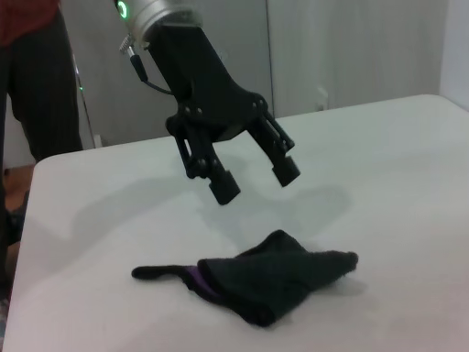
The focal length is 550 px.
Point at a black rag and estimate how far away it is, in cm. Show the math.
Location: (264, 282)
Edges: (241, 254), (260, 326)
Apparent span = sqrt((260 - 241)^2 + (326 - 254)^2) = 74 px
True span: about 6.3 cm
Depth = focal length * true span / apparent span = 550 * 6.3 / 74 = 46.8 cm
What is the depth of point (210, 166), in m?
0.420
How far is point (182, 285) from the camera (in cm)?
47.9
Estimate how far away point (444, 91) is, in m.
0.815
